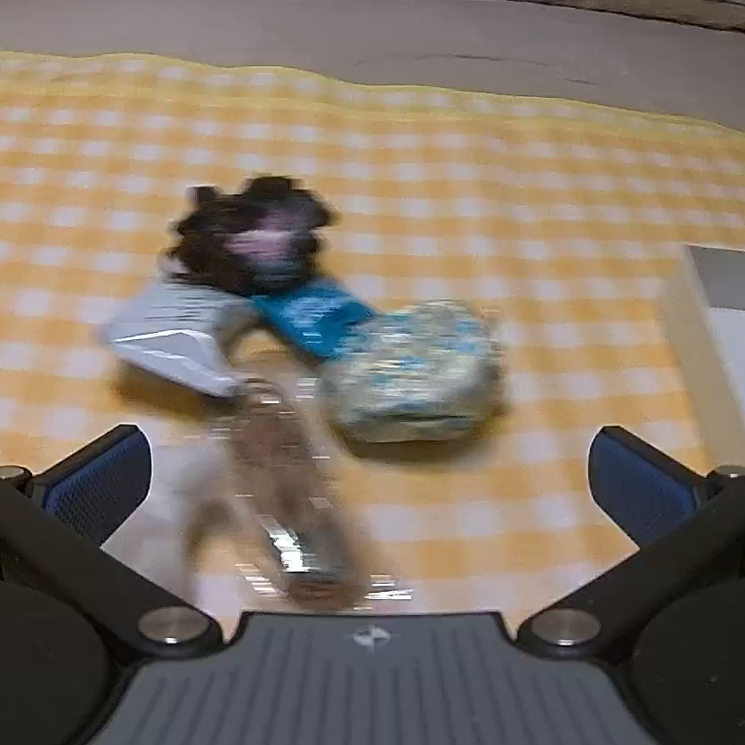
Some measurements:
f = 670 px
Query: Which direction word would guide someone correctly about where the teal packet at (313,317) is relative to the grey pouch at (171,334), right or left?
Result: Right.
Query: If a cloth is pulled across the picture starting from the right edge, which gets covered first: the grey pouch at (171,334) or the patterned pouch at (417,370)?
Result: The patterned pouch.
Query: Would the right arm have the shorter reach to the yellow checked cloth at (14,180), if arms stood at the photo's left and right edges?
Result: No.
